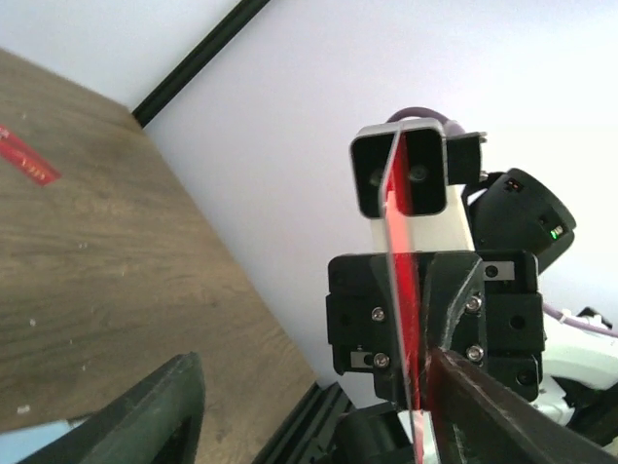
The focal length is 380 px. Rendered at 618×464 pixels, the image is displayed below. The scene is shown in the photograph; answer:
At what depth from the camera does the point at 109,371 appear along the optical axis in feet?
1.163

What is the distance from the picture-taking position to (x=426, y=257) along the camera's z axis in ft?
0.557

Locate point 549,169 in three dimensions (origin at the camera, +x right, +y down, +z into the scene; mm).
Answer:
(425, -111, 664)

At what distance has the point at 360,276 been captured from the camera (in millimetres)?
192

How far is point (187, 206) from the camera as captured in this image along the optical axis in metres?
0.751

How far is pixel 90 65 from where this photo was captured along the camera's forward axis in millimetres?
722

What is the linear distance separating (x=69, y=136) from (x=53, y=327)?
35.6 centimetres

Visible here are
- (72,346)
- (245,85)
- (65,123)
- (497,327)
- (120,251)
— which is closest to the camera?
(497,327)

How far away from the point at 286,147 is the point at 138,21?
358 millimetres

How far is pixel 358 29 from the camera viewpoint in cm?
77.2

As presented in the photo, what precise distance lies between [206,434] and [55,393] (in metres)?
0.159

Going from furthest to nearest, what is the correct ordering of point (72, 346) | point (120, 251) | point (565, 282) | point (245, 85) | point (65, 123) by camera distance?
1. point (245, 85)
2. point (565, 282)
3. point (65, 123)
4. point (120, 251)
5. point (72, 346)

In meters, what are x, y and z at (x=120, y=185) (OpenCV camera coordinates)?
(-0.296, -0.072, 0.599)

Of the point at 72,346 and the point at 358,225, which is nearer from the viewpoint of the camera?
the point at 72,346

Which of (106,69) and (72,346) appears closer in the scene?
(72,346)

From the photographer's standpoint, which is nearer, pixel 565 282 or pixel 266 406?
pixel 266 406

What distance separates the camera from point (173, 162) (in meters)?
0.877

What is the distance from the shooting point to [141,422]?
62 mm

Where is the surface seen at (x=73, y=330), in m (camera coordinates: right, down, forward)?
(-0.220, 0.092, 0.354)

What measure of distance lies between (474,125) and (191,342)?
0.609 metres

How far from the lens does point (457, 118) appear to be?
2.337ft

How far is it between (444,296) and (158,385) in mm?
100

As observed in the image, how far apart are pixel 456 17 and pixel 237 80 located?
0.462 m
